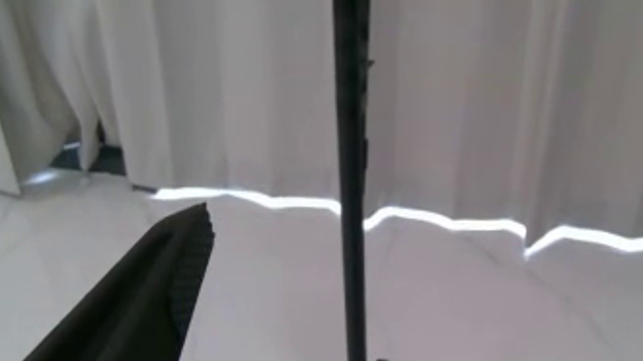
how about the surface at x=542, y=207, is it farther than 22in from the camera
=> Yes.
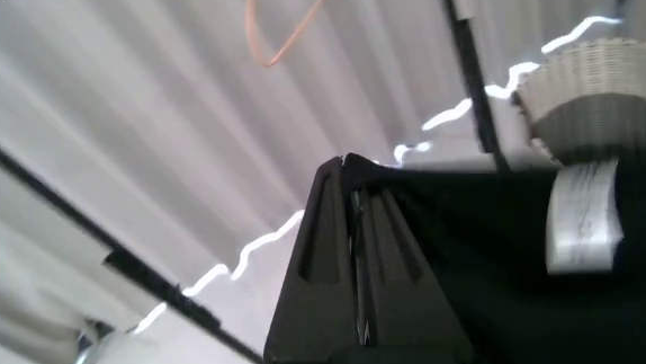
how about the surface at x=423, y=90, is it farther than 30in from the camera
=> Yes.
